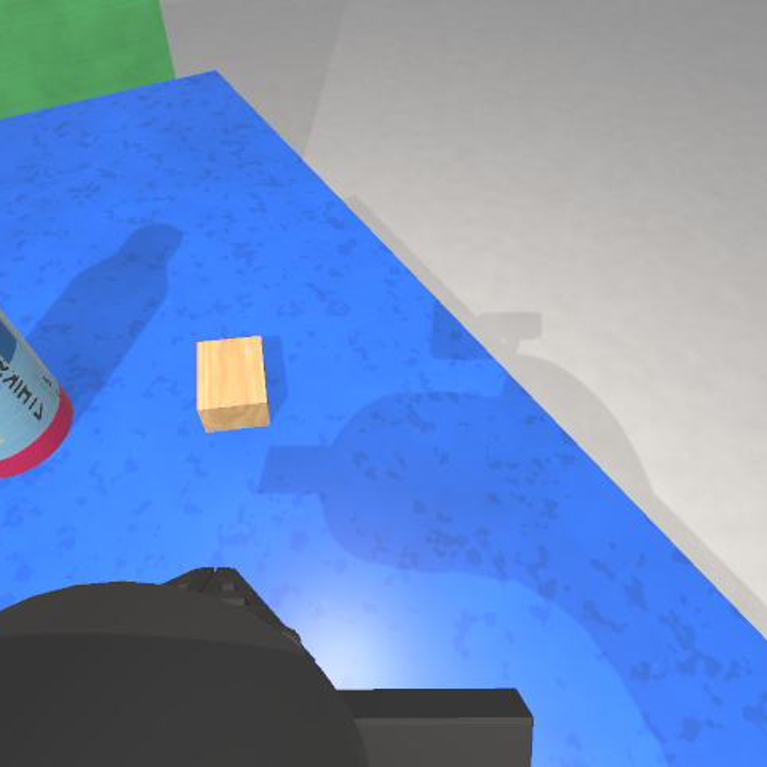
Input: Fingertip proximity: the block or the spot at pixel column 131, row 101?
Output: the block
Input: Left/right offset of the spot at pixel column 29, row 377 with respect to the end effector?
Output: left 94 mm
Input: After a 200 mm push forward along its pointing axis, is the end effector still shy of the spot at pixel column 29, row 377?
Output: no
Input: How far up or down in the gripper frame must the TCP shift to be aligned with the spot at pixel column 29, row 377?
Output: up 40 mm
